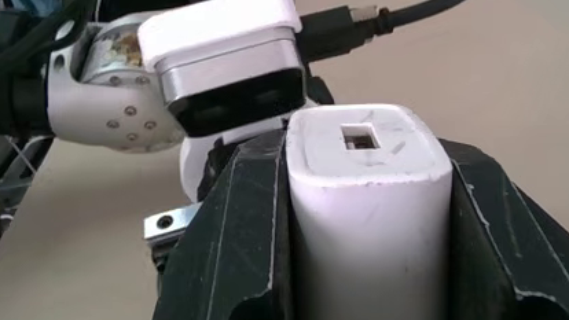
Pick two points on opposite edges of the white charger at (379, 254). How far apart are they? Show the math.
Physical span ≈ 2.0 cm
Edges: (297, 256), (447, 254)
Span in the image = √((447 − 297)² + (256 − 254)²) = 150 px
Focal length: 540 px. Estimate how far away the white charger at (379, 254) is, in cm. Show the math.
Depth = focal length × physical span ÷ span in the image = 540 × 2.0 ÷ 150 = 7.2 cm
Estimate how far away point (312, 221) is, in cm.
7.0
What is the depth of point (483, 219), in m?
0.07
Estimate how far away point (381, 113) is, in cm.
9.0
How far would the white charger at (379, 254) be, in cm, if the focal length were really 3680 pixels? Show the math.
Depth = focal length × physical span ÷ span in the image = 3680 × 2.0 ÷ 150 = 49.1 cm
